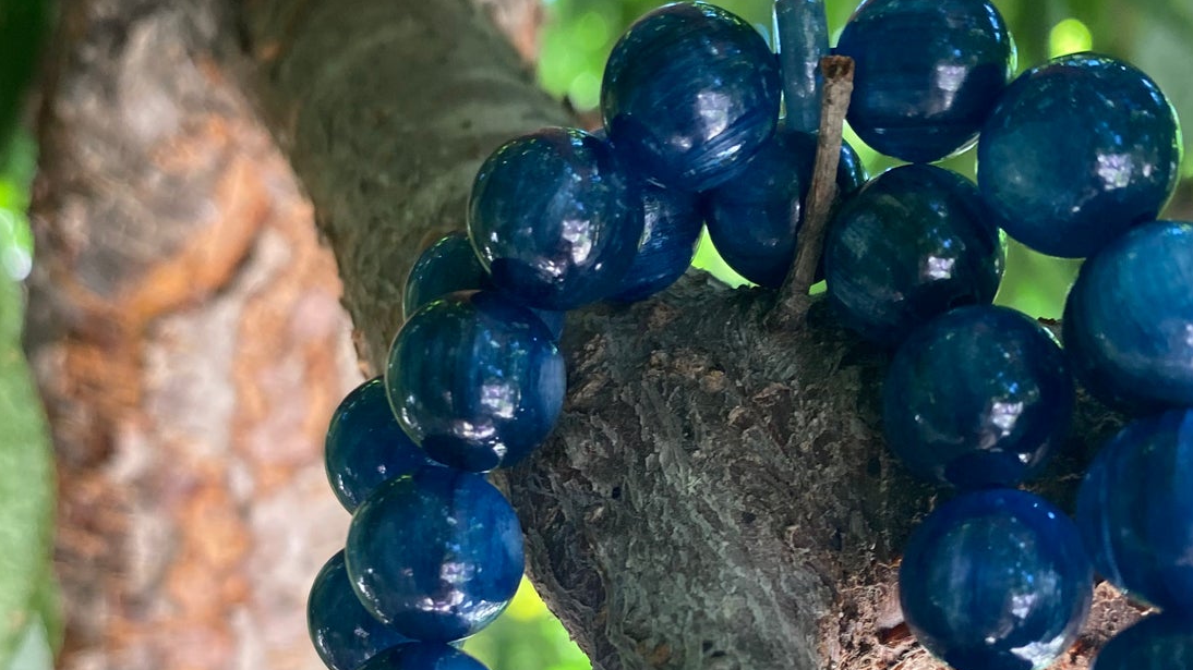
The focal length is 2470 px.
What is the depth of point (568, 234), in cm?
12.5
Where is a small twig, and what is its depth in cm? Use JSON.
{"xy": [817, 191], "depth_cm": 12.2}
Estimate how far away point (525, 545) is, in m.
0.130
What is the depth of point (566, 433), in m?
0.130
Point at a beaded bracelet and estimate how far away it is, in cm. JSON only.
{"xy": [962, 598], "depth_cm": 12.0}
